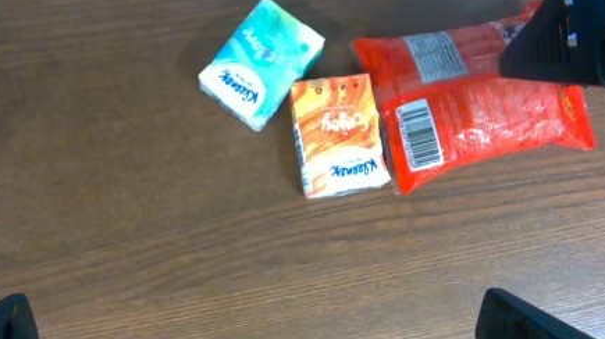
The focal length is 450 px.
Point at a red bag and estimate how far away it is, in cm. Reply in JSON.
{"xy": [468, 116], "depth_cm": 29.1}
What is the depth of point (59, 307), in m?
0.280
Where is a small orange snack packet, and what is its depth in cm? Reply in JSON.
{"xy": [334, 106], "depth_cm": 29.2}
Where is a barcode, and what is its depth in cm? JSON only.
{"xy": [415, 114], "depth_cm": 29.1}
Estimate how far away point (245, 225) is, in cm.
30.1
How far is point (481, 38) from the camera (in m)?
0.307
